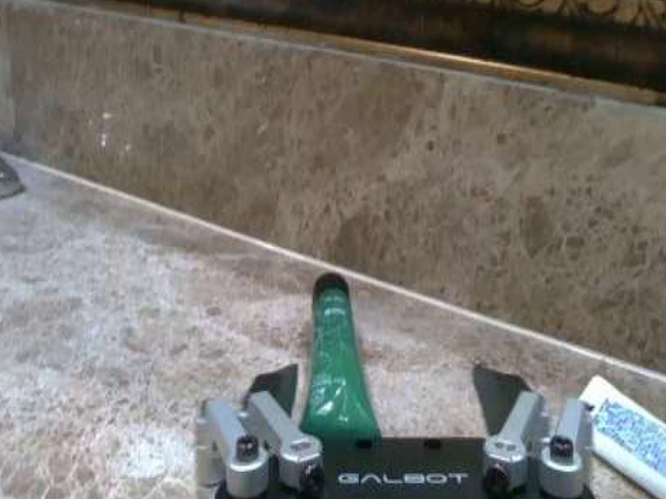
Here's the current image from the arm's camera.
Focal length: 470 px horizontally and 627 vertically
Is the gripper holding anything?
The gripper's jaws are open and don't appear to be gripping anything, though a green tube lies between them.
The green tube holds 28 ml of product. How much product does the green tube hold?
28 ml
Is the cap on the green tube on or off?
The green tube's dark cap is on.
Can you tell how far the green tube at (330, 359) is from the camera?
about 239 mm
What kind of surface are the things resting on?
They are on a mottled, stone-look countertop in beige and grey tones.
